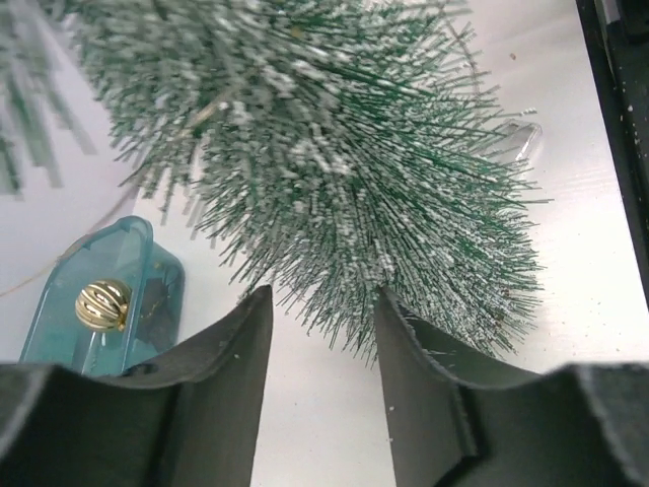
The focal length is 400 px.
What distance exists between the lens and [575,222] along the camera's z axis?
0.31 metres

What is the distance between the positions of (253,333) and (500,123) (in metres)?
0.36

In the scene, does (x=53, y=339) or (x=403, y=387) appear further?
(x=53, y=339)

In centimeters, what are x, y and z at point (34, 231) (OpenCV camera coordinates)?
(-44.7, -2.3, 59.7)

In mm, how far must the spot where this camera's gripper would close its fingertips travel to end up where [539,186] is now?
274

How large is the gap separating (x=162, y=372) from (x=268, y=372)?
1.195ft

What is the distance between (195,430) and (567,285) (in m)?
0.31

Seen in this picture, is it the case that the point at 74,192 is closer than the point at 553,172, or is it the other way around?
the point at 553,172

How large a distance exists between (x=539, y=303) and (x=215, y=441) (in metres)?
0.29

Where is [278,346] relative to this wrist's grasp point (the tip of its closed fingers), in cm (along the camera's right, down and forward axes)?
(-5.1, 8.9, 27.4)

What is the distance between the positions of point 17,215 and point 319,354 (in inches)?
20.24

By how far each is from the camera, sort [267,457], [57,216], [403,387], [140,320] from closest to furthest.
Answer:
[403,387], [267,457], [140,320], [57,216]

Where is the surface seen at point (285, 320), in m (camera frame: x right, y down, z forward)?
(-0.046, 0.080, 0.431)

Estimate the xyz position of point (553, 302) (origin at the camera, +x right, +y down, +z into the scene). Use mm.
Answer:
(171, 43, 299)

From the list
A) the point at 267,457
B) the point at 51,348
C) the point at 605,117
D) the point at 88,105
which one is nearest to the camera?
the point at 605,117

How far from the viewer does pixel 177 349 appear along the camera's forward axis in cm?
8.8

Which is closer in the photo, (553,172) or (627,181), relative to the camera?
(627,181)

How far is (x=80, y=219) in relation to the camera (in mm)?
655

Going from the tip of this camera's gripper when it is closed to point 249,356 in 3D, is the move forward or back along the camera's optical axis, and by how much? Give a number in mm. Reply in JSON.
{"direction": "back", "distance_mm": 46}

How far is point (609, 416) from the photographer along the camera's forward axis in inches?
1.25

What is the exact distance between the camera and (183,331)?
51.6cm

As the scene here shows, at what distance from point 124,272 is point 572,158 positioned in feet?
1.98

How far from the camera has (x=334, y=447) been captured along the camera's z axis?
0.35 metres

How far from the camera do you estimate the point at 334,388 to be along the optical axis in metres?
0.37

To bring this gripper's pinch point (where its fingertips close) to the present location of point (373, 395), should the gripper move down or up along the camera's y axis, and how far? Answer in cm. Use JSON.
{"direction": "down", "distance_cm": 11.2}

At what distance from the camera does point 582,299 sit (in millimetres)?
290

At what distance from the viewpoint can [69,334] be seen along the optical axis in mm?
595
